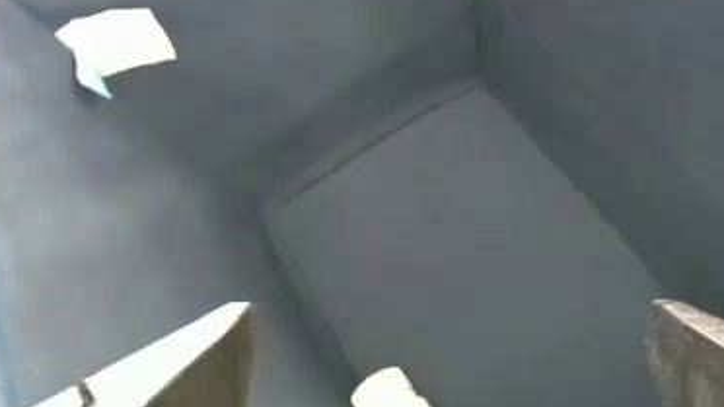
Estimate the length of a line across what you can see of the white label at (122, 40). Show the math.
True size ≈ 4.8 cm
Opposite edges: (75, 69), (156, 20)
Size in the image = √((156 - 75)² + (69 - 20)²) = 95 px
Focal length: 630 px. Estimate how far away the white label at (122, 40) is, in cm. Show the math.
Distance from the camera = focal length × true size / size in the image = 630 × 4.8 / 95 = 31.8 cm
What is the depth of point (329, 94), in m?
0.42
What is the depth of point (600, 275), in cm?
40.6
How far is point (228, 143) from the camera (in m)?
0.40
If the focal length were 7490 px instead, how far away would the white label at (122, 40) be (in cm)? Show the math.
Distance from the camera = focal length × true size / size in the image = 7490 × 4.8 / 95 = 378.4 cm
